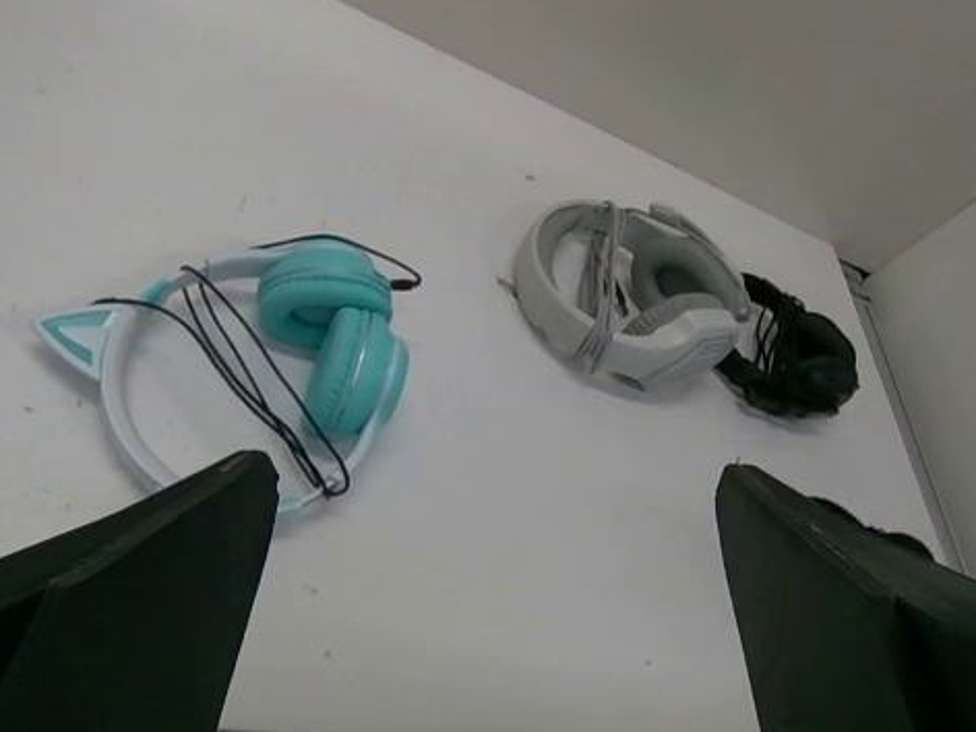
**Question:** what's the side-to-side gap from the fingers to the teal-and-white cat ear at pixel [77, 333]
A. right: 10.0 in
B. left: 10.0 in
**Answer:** B. left: 10.0 in

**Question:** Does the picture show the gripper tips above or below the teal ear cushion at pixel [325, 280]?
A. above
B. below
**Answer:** B. below

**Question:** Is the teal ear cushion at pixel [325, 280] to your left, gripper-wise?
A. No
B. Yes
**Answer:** B. Yes

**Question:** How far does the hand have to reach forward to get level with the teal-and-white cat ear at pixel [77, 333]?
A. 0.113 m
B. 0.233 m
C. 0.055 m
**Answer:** B. 0.233 m

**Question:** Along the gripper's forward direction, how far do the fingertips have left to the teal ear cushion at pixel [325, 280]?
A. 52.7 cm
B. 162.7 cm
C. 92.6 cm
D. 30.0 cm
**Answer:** D. 30.0 cm

